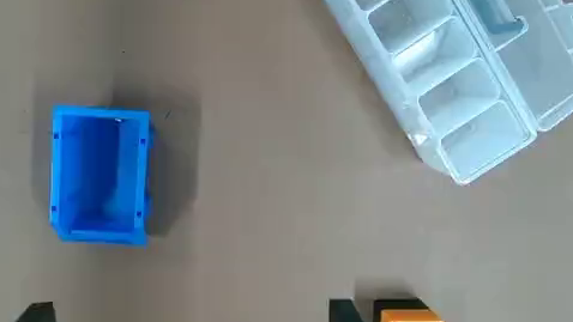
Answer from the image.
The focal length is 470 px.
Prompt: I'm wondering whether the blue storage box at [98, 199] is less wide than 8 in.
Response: Yes

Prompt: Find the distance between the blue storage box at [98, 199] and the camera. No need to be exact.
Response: 63 cm

